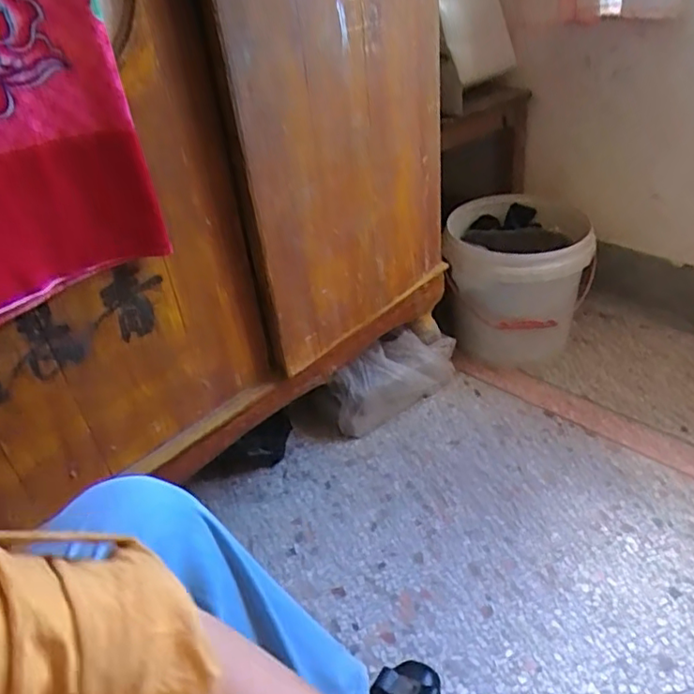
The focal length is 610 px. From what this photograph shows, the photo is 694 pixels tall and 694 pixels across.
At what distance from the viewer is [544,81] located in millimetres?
1210

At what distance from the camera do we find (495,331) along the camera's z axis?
3.713ft

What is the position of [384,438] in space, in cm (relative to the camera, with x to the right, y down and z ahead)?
(6.5, 16.0, 106.4)

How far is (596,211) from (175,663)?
124.8cm

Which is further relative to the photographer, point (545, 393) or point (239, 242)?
point (545, 393)

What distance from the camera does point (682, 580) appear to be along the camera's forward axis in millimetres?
802

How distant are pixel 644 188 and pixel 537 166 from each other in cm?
22.0

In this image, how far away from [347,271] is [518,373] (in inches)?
19.50

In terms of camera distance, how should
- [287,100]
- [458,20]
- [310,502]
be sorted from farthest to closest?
[458,20] → [310,502] → [287,100]

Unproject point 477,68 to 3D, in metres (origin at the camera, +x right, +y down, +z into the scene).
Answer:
(0.341, -0.726, 1.585)

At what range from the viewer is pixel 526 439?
3.405 ft

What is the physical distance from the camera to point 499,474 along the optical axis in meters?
0.974

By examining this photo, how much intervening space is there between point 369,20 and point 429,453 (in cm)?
65.2

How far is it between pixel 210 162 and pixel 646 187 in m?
0.941

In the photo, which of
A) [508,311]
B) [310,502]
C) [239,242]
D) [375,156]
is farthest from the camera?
[508,311]

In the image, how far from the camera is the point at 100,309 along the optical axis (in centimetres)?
62.7

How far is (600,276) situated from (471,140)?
1.377 feet

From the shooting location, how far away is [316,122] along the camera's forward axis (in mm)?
725

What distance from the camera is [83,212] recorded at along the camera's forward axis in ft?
1.874

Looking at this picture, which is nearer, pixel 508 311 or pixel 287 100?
pixel 287 100

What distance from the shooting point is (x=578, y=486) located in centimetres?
94.2

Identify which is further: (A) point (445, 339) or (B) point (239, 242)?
(A) point (445, 339)

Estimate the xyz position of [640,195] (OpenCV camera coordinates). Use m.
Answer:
(0.594, -0.307, 1.231)
